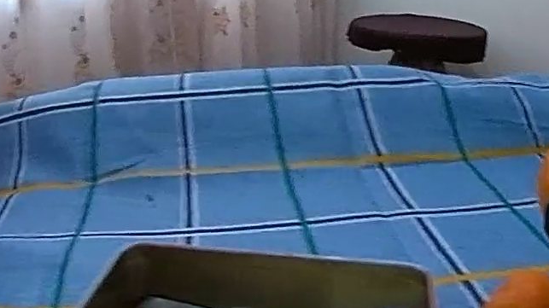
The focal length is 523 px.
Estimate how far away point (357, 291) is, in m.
0.241
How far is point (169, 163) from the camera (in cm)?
40.6
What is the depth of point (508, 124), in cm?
45.3
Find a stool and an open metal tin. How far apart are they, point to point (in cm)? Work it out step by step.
Stool: pixel (414, 35), depth: about 200.2 cm
Open metal tin: pixel (267, 280), depth: about 24.4 cm
Difference across the image: about 78.4 cm
Depth difference = 200.2 - 24.4 = 175.8 cm
Straight-line distance = sqrt(difference across the image^2 + depth difference^2) = sqrt(78.4^2 + 175.8^2) = 192.5 cm
